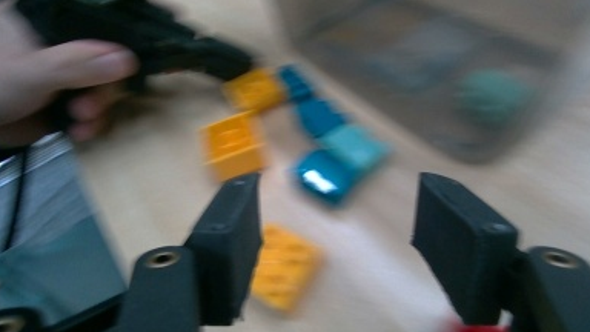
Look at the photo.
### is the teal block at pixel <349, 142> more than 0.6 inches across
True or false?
True

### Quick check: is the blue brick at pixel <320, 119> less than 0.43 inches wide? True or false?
False

